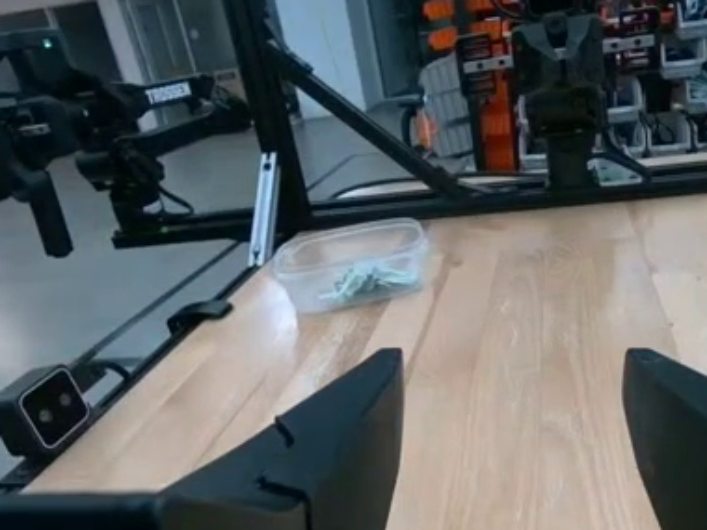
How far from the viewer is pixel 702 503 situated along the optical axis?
0.072 metres

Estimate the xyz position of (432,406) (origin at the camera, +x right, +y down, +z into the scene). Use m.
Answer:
(0.052, 0.092, 0.388)

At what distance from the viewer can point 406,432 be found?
371 millimetres

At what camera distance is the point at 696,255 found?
49.0 cm

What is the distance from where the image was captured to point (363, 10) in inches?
193.18

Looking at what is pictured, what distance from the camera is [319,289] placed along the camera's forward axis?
0.567m

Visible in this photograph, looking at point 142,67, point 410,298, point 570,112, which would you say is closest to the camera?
point 410,298

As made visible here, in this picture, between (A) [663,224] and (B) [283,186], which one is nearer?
(A) [663,224]

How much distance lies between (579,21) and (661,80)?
5.750ft

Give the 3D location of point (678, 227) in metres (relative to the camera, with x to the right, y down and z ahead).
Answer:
(0.323, -0.037, 0.557)

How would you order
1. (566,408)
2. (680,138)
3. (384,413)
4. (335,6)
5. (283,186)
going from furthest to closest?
(335,6)
(680,138)
(283,186)
(566,408)
(384,413)

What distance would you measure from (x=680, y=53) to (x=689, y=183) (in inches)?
60.62

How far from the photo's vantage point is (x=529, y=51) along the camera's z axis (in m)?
0.507

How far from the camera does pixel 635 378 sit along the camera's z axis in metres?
0.094

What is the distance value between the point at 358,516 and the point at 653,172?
2.289 feet

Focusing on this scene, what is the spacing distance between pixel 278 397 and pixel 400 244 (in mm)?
269

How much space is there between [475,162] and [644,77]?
2.756 ft

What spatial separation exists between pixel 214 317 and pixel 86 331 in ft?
8.844

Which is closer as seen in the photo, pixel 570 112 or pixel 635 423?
pixel 635 423

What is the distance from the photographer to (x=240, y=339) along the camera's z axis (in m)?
0.547

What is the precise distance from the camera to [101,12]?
17.168 feet

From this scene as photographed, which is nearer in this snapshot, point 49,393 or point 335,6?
point 49,393

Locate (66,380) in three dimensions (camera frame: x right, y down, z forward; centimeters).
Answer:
(-19.8, 8.1, 45.7)
